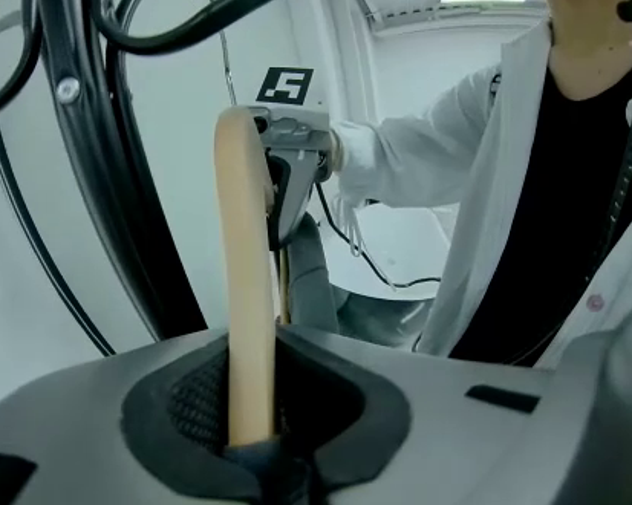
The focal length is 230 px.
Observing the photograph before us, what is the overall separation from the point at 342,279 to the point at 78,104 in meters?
1.034

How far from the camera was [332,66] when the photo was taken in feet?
4.227

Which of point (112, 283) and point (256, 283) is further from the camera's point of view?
point (112, 283)

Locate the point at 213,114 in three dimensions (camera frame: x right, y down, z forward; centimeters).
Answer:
(-36.9, -52.3, 70.9)

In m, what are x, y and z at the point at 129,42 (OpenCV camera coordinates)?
(-0.093, -0.111, 0.064)

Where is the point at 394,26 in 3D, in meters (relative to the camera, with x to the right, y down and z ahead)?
(1.667, -3.845, 3.004)

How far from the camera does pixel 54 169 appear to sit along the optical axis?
0.285 meters

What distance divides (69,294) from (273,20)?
1605 mm

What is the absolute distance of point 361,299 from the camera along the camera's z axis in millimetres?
1047

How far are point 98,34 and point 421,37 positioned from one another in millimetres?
5158

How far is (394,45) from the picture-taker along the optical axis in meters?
3.275

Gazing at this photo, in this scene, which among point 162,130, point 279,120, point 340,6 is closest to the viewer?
point 279,120

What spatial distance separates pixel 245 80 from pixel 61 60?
1.058 m

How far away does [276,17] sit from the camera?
36.77 inches

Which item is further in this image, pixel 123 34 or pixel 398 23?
pixel 398 23

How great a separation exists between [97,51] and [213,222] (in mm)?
811

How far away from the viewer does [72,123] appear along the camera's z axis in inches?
2.38

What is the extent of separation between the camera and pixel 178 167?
2.040ft

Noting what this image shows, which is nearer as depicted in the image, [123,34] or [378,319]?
[123,34]

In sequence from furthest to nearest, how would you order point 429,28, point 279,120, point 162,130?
point 429,28 → point 162,130 → point 279,120

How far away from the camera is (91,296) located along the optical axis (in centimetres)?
42.8

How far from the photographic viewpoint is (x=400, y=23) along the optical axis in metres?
3.042

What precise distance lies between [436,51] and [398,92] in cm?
104.3
